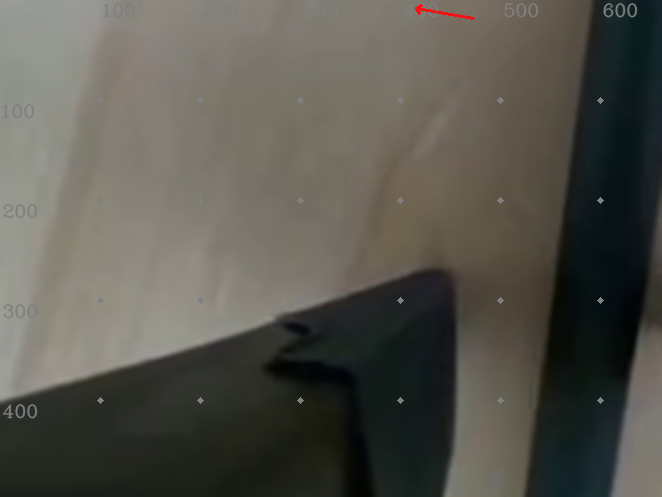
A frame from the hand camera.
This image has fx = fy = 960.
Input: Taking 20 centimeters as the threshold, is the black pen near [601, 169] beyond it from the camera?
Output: No.
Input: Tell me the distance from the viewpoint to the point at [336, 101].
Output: 9.1 centimeters.
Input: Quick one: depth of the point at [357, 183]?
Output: 9.3 centimeters.
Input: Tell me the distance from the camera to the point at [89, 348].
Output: 10.1 centimeters.
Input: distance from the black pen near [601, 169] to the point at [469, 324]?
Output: 2.1 centimeters.
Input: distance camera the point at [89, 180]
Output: 9.4 centimeters.
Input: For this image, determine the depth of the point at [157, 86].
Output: 9.1 centimeters.
